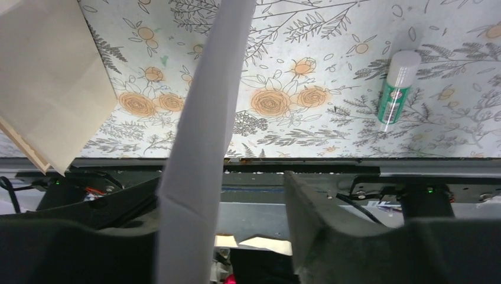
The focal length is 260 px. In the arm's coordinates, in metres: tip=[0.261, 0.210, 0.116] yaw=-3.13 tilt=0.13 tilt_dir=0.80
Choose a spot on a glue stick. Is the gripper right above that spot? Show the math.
Glue stick: pixel (406, 59)
Where the gripper would land: (264, 55)
Offset right in the image ~ 0.108 m
Offset up in the image ~ 0.011 m
Image right, in the arm's axes = (cos(yaw), sin(yaw)) = (cos(-3.13), sin(-3.13)) = (-1.000, -0.012)
Image up, in the arm's axes = (-sin(yaw), cos(yaw)) = (0.012, -1.000)
Move = offset right * image right + offset up * image up = 0.108 * (-1.000, -0.012) + 0.011 * (0.012, -1.000) = (-0.108, -0.012) m
Target = tip + move = (0.261, 0.210) + (-0.108, -0.012) = (0.153, 0.198) m
Distance to move = sqrt((-0.108)**2 + (-0.012)**2) = 0.109 m
Lined up (within 0.02 m)? 0.109 >= 0.02, so no
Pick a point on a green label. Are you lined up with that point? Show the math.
Green label: pixel (391, 103)
Where the gripper would land: (264, 55)
Offset right in the image ~ 0.114 m
Offset up in the image ~ -0.029 m
Image right, in the arm's axes = (cos(yaw), sin(yaw)) = (cos(-3.13), sin(-3.13)) = (-1.000, -0.012)
Image up, in the arm's axes = (-sin(yaw), cos(yaw)) = (0.012, -1.000)
Move = offset right * image right + offset up * image up = 0.114 * (-1.000, -0.012) + (-0.029) * (0.012, -1.000) = (-0.114, 0.028) m
Target = tip + move = (0.261, 0.210) + (-0.114, 0.028) = (0.147, 0.238) m
Distance to move = sqrt((-0.114)**2 + 0.028**2) = 0.117 m
Lined up (within 0.02 m)? 0.117 >= 0.02, so no
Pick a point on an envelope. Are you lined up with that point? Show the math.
Envelope: pixel (58, 97)
Where the gripper would land: (264, 55)
Offset right in the image ~ -0.150 m
Offset up in the image ~ 0.001 m
Image right, in the arm's axes = (cos(yaw), sin(yaw)) = (cos(-3.13), sin(-3.13)) = (-1.000, -0.012)
Image up, in the arm's axes = (-sin(yaw), cos(yaw)) = (0.012, -1.000)
Move = offset right * image right + offset up * image up = -0.150 * (-1.000, -0.012) + 0.001 * (0.012, -1.000) = (0.150, 0.001) m
Target = tip + move = (0.261, 0.210) + (0.150, 0.001) = (0.411, 0.211) m
Distance to move = sqrt(0.150**2 + 0.001**2) = 0.150 m
Lined up (within 0.02 m)? 0.150 >= 0.02, so no
